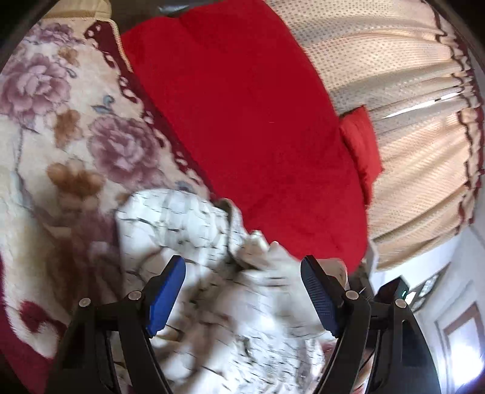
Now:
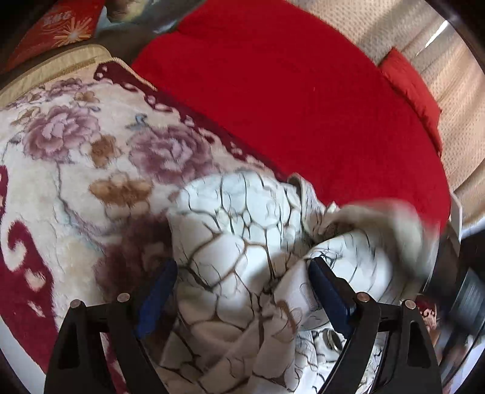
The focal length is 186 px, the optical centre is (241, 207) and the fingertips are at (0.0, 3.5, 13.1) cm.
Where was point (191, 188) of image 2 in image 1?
[140, 197]
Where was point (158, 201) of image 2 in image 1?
[107, 200]
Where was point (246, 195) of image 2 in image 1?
[185, 215]
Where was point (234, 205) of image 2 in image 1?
[174, 221]
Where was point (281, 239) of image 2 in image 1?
[207, 258]
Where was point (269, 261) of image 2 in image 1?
[198, 276]
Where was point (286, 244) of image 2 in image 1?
[210, 263]
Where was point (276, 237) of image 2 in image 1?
[204, 256]
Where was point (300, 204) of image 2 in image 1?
[228, 229]
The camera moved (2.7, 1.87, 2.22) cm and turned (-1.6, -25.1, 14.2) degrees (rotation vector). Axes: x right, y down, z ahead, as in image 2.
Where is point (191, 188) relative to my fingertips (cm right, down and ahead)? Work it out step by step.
Match in image 1: (140, 197)
Lens distortion: too large to triangulate
Depth by eye ≈ 17.4 cm
Right of the camera = (x - centre x) · depth / focal length = (191 - 241) · 17.4 / 186 = -4.7 cm
Down from the camera = (y - centre y) · depth / focal length = (188 - 207) · 17.4 / 186 = -1.8 cm
Offset = (right, down, depth) - fingertips = (-4.7, -1.8, 17.4) - (0.0, 3.5, 13.1) = (-4.7, -5.3, 4.3) cm
Between the fingers? no
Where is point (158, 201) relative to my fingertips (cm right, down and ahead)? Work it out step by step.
Match in image 1: (107, 200)
Lens distortion: too large to triangulate
Depth by eye ≈ 18.5 cm
Right of the camera ≈ -8.9 cm
Down from the camera ≈ -0.6 cm
Offset = (right, down, depth) - fingertips = (-8.9, -0.6, 18.5) - (0.0, 3.5, 13.1) = (-8.9, -4.1, 5.4) cm
Between the fingers? no
